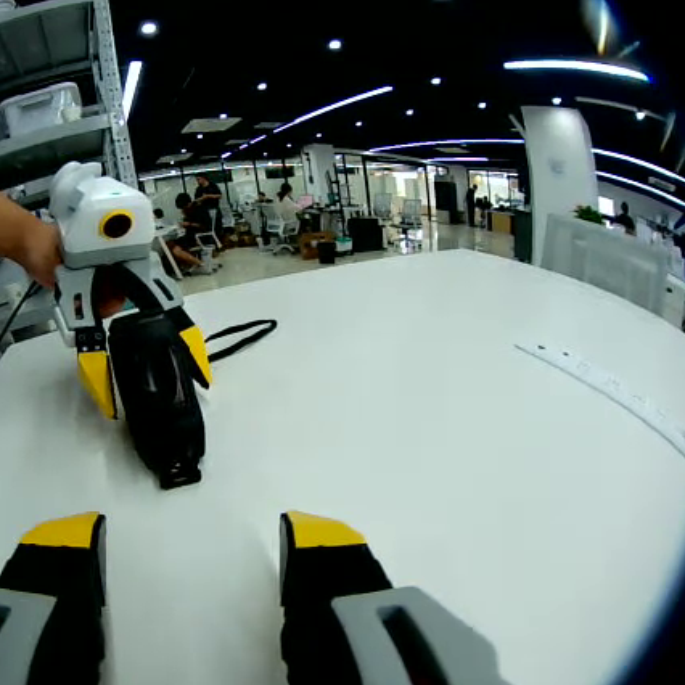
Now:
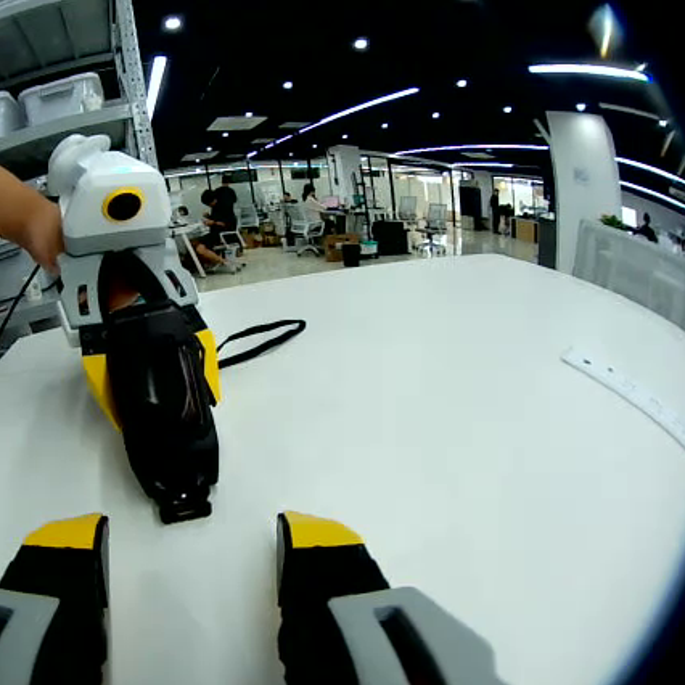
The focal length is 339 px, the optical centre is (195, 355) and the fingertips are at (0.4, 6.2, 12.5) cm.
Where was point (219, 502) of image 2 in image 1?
[209, 479]
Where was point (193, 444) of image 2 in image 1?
[180, 422]
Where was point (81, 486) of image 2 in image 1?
[80, 483]
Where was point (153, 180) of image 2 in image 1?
[142, 203]
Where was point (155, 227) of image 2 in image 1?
[144, 243]
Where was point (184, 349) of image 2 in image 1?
[173, 348]
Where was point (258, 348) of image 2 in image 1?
[234, 346]
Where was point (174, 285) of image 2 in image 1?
[162, 291]
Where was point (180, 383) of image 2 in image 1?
[172, 375]
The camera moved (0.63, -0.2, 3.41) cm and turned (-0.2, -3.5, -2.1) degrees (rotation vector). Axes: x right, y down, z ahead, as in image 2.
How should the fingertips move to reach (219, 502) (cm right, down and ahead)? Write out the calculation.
Same point in image 1: (209, 479)
Lens distortion: too large to triangulate
Depth ≈ 15.2 cm
Right of the camera ≈ 1.2 cm
Down from the camera ≈ 7.1 cm
From the fingertips = (right, down, depth) − fingertips = (1.2, 7.1, 15.2) − (0.4, 6.2, 12.5) = (0.8, 0.9, 2.7) cm
If I closed now, would that point be between the fingertips? no
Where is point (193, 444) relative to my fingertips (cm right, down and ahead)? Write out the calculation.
Same point in image 1: (180, 422)
Lens distortion: too large to triangulate
Depth ≈ 14.9 cm
Right of the camera = (x − centre x) × depth ÷ focal length = (193 − 195) × 14.9 ÷ 339 = -0.1 cm
Down from the camera = (y − centre y) × depth ÷ focal length = (444 − 355) × 14.9 ÷ 339 = 3.9 cm
From the fingertips = (right, down, depth) − fingertips = (-0.1, 3.9, 14.9) − (0.4, 6.2, 12.5) = (-0.5, -2.3, 2.4) cm
If I closed now, would that point be between the fingertips? no
